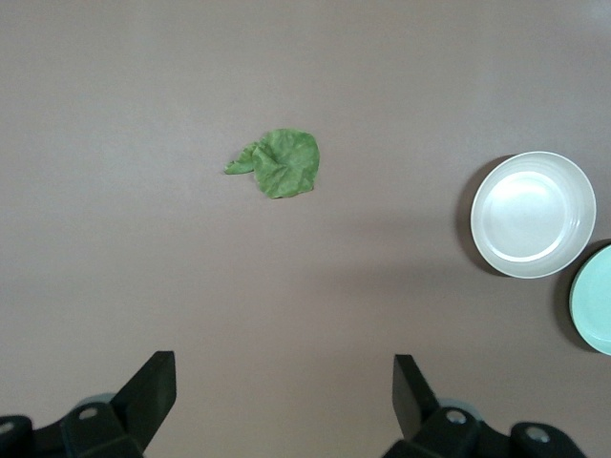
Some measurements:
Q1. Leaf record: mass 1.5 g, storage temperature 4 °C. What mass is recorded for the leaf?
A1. The leaf's recorded mass is 1.5 g.

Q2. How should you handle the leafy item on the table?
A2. I should pinch it gently with light force so that it doesn't tear or get crushed.

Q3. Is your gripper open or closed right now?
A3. My gripper is open, with its two black fingers spread well apart.

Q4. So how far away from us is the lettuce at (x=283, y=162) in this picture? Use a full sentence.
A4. From the viewpoint of this photo, the lettuce at (x=283, y=162) is 56.0 centimeters away.

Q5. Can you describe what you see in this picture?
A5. A green leaf lies on a plain greyish-beige surface, with a round white dish and part of a pale mint-green dish to the right and two black gripper fingers at the bottom.

